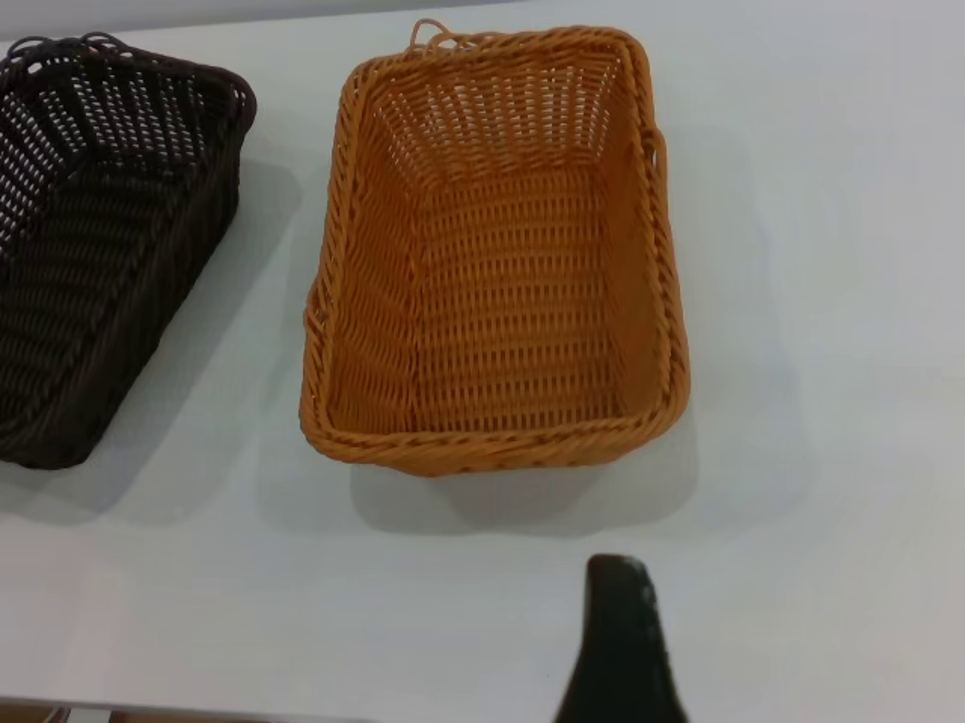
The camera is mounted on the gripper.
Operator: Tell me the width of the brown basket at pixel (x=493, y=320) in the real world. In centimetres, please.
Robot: 18.6 centimetres.
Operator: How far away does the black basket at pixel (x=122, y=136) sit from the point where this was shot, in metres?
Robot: 0.660 metres.
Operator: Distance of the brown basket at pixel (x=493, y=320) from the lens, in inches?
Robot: 21.8 inches.
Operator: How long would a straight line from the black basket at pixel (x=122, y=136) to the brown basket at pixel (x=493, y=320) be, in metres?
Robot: 0.314 metres.
